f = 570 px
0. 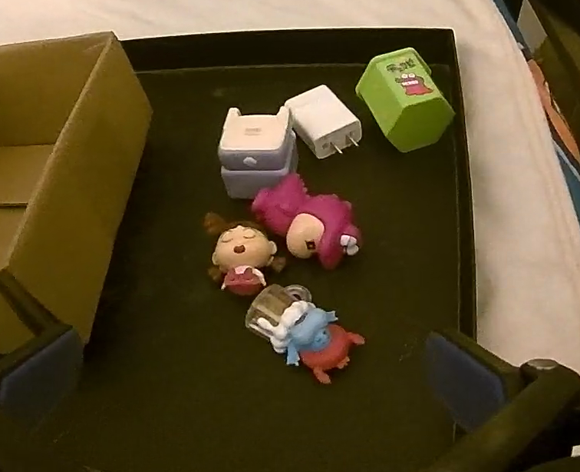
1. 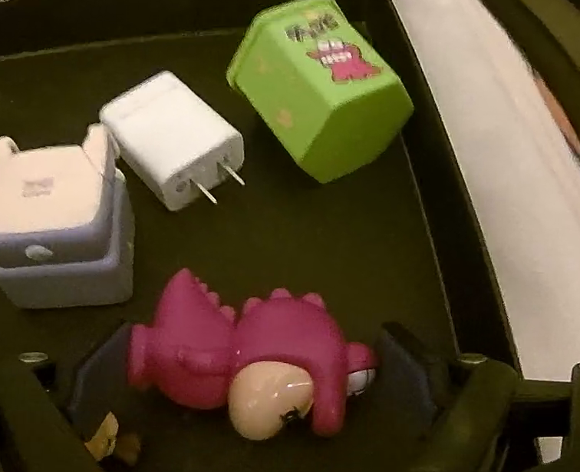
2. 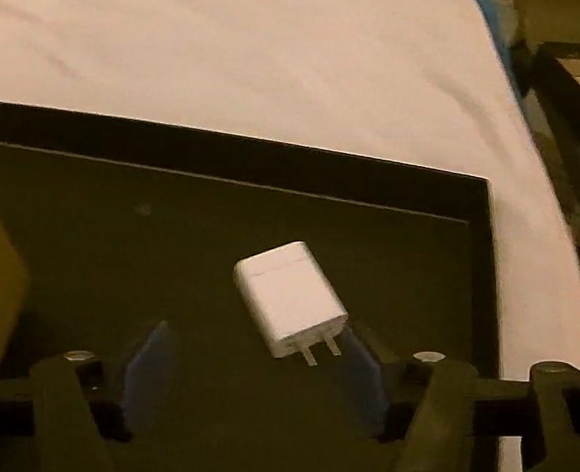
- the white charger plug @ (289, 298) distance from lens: 27.1 cm.
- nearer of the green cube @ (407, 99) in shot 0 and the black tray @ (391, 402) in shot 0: The black tray.
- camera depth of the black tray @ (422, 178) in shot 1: 21.4 cm.
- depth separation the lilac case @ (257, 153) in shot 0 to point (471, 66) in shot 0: 6.5 cm.
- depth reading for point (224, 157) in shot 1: 21.2 cm.
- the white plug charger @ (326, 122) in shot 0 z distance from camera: 39.3 cm.
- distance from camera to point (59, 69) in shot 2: 40.3 cm.
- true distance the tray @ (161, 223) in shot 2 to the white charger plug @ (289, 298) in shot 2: 9.3 cm.
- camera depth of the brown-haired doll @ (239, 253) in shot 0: 32.4 cm.
